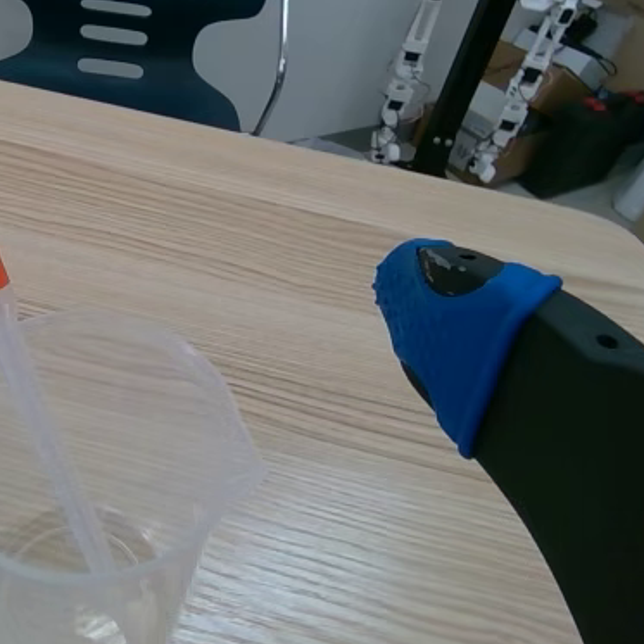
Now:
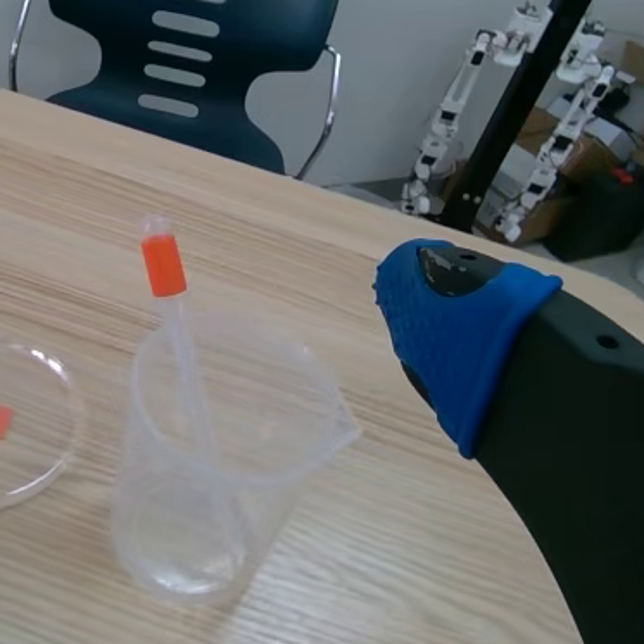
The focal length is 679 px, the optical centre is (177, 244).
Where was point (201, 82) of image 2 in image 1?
[143, 39]
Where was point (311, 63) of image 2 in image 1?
[257, 8]
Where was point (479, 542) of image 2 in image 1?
[458, 563]
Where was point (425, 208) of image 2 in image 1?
[395, 155]
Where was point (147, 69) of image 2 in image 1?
[83, 31]
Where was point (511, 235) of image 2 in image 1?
[486, 176]
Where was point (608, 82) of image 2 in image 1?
[574, 6]
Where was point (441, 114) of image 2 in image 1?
[404, 56]
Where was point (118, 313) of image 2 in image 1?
hidden
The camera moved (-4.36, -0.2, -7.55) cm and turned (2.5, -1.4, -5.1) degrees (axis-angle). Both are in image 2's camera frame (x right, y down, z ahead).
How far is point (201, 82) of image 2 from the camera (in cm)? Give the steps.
In image 1: (143, 39)
Lens distortion: small
With the camera's turn undone = (143, 39) rotated by (-2.5, 1.4, 5.1) degrees = (177, 70)
Shift in x = 177 − 201 = -24 px
Pixels from centre = 177 − 177 = 0 px
Depth = (focal length × move right − pixels from centre × move ahead) ÷ shift = (679 × (-4.36) − 0 × (-7.55)) ÷ (-24) = (-2960.44 − 0) ÷ (-24) = -2960.44 ÷ (-24) = 123.4 cm
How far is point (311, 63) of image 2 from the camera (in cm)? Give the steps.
In image 1: (257, 8)
Lens distortion: small
With the camera's turn undone = (257, 8) rotated by (-2.5, 1.4, 5.1) degrees = (292, 49)
Shift in x = 292 − 311 = -19 px
Pixels from centre = 292 − 177 = 115 px
Depth = (focal length × move right − pixels from centre × move ahead) ÷ shift = (679 × (-4.36) − 115 × (-7.55)) ÷ (-19) = (-2960.44 − (-868.25)) ÷ (-19) = -2092.19 ÷ (-19) = 110.1 cm
